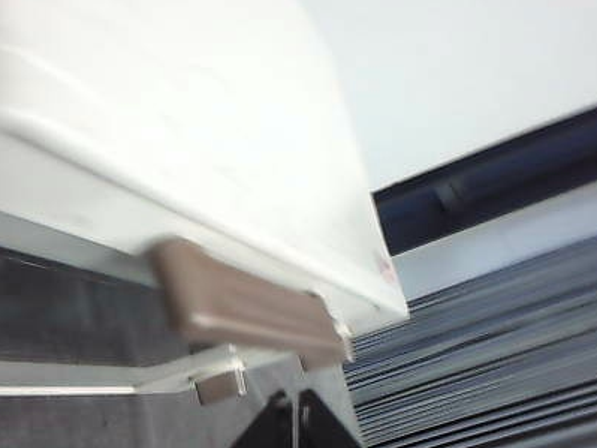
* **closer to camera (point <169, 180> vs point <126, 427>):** Point <169, 180>.
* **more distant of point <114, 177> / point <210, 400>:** Point <210, 400>.
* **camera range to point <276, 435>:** 3.9 in.
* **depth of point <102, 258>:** 7.6 in.
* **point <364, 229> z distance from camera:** 15.3 in.
